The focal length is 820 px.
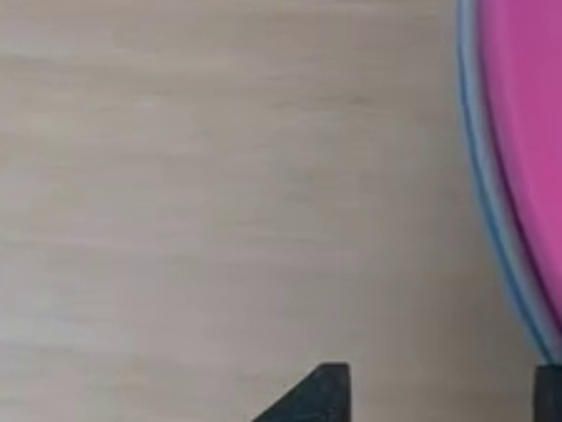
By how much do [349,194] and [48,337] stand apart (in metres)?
0.073

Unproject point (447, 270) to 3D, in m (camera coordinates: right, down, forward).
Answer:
(0.031, 0.011, 0.149)

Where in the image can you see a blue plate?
(485, 182)

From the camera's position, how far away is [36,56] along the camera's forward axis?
184 mm

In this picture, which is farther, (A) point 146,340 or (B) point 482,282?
(A) point 146,340

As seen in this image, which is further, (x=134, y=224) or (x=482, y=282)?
(x=134, y=224)

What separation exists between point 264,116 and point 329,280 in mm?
35

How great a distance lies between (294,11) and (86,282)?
0.071 metres

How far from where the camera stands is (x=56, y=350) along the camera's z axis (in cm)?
17.9

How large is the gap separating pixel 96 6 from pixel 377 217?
0.249ft

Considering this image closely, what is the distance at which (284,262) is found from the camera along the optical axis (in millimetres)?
161

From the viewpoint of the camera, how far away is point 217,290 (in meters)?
0.166

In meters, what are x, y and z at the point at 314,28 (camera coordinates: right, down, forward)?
(0.007, -0.035, 0.161)

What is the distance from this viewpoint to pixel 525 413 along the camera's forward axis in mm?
143

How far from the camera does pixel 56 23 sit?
7.19 inches

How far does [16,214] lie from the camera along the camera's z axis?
18.4cm

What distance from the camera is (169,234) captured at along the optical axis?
0.559 feet

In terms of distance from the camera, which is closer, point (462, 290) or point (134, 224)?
point (462, 290)
